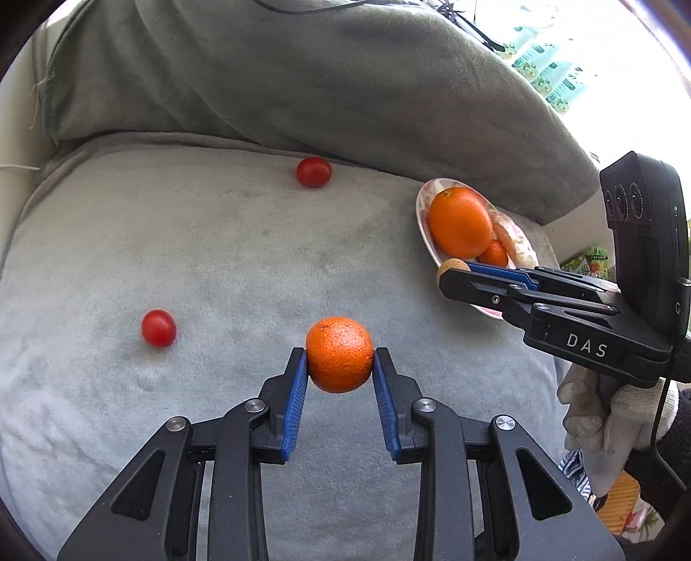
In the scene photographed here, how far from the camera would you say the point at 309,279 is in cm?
20.6

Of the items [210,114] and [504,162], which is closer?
[210,114]

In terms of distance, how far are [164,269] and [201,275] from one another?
3.1 cm

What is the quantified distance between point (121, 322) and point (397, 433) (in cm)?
18.7

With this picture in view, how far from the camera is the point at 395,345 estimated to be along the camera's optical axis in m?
0.208

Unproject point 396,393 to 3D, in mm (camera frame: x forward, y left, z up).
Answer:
(85, -19, -37)

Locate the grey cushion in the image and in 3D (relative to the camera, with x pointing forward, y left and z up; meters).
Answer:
(215, 258), at (0.186, 0.095, 0.021)

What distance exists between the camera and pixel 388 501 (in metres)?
0.149

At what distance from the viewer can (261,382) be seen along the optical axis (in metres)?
0.164

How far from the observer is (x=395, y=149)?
0.263 metres

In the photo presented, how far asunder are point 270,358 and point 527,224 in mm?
483

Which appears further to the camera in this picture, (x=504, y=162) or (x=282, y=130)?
(x=504, y=162)

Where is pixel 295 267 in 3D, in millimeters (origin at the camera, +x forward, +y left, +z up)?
(206, 36, 15)

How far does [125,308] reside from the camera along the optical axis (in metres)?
0.145

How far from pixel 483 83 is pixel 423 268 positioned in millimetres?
204

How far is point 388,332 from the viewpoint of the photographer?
21.0 centimetres

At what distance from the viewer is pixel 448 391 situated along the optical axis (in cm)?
20.5

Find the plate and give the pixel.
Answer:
(421, 207)

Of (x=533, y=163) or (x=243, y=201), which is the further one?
(x=533, y=163)
